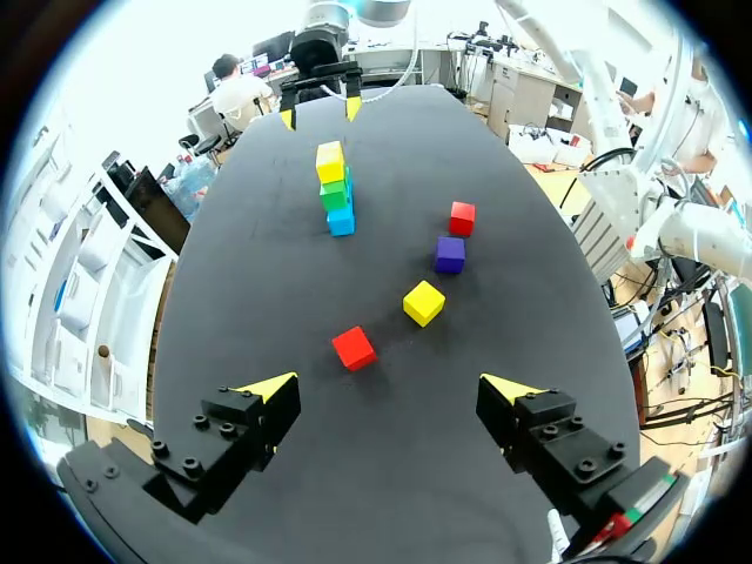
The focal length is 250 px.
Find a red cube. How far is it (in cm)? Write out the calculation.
Location: (356, 353)
Edge pixels: (339, 357), (368, 341)
Size in pixels = sqrt((368 - 339)**2 + (357 - 341)**2) = 33 px
Actual size ~ 3.1 cm
Depth = focal length * actual size / size in pixels = 250 * 3.1 / 33 = 23.5 cm
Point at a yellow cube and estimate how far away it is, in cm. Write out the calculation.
Location: (421, 304)
Edge pixels: (411, 290), (435, 314)
Size in pixels = sqrt((435 - 411)**2 + (314 - 290)**2) = 34 px
Actual size ~ 3.4 cm
Depth = focal length * actual size / size in pixels = 250 * 3.4 / 34 = 25.0 cm
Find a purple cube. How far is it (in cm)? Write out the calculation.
Location: (450, 247)
Edge pixels: (449, 271), (452, 237)
Size in pixels = sqrt((452 - 449)**2 + (271 - 237)**2) = 34 px
Actual size ~ 3.9 cm
Depth = focal length * actual size / size in pixels = 250 * 3.9 / 34 = 28.7 cm
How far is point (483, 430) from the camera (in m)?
0.200
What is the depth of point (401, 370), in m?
0.238
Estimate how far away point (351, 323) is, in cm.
26.6
